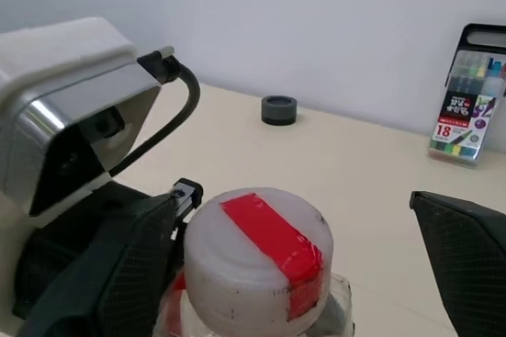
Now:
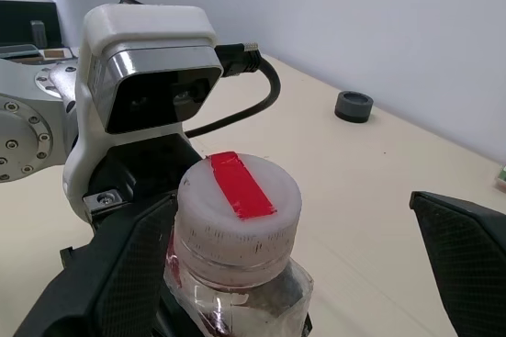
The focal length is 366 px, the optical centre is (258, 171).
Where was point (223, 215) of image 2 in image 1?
moved
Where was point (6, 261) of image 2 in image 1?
out of view
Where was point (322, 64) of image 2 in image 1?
[237, 75]
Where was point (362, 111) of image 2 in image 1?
[289, 113]
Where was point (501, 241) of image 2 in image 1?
on the gripper
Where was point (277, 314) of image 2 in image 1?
moved
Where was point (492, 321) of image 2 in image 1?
on the gripper
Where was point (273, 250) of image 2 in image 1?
moved
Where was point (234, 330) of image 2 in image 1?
moved
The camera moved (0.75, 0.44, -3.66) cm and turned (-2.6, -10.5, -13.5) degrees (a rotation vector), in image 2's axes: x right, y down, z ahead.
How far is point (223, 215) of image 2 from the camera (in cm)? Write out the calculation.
Same point in image 1: it moved, so can't triangulate
Estimated depth ≈ 10.5 cm
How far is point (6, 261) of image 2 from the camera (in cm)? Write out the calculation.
Same point in image 1: out of view, so can't triangulate
Estimated depth ≈ 31.7 cm
